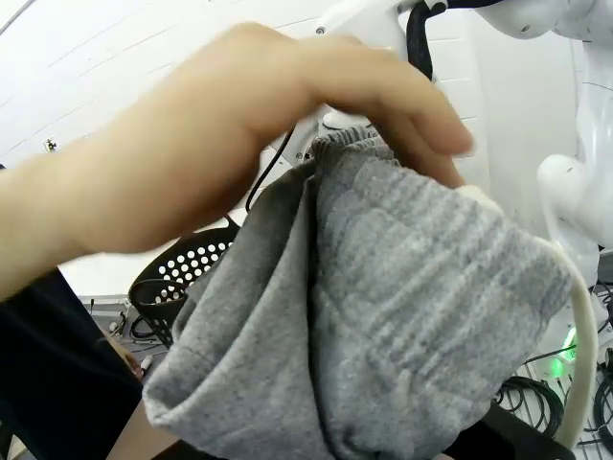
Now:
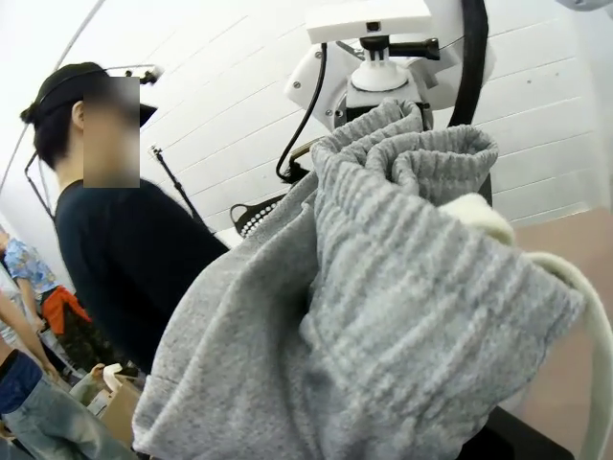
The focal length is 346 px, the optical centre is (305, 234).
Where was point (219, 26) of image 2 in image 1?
[137, 36]
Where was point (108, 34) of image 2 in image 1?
[43, 20]
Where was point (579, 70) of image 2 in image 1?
[473, 132]
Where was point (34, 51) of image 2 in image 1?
out of view
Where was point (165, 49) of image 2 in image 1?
[85, 47]
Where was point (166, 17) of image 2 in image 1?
[94, 17]
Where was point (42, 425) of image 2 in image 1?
out of view
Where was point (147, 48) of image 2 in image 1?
[71, 43]
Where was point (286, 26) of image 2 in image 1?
[195, 48]
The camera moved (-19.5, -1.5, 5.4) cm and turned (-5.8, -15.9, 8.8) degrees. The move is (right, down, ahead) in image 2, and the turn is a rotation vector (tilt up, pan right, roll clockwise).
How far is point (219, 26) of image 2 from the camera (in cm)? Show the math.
Match in image 1: (137, 36)
Lens distortion: too large to triangulate
Depth ≈ 160.2 cm
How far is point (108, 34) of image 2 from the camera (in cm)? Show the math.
Match in image 1: (43, 20)
Lens distortion: too large to triangulate
Depth ≈ 170.2 cm
